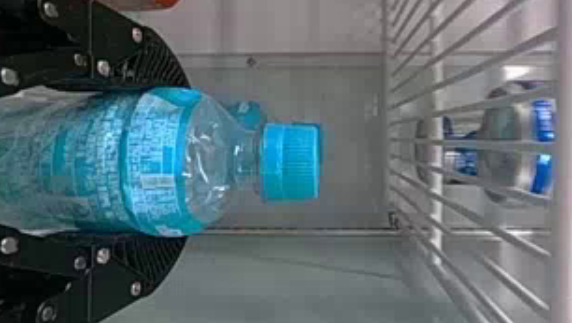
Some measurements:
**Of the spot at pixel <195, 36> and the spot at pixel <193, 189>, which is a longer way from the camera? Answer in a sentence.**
The spot at pixel <195, 36>, it's more distant.

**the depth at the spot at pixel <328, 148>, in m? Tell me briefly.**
Estimated at 0.441m.

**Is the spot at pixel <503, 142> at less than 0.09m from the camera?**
no

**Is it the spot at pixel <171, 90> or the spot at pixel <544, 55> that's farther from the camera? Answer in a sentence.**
It would be the spot at pixel <544, 55>.

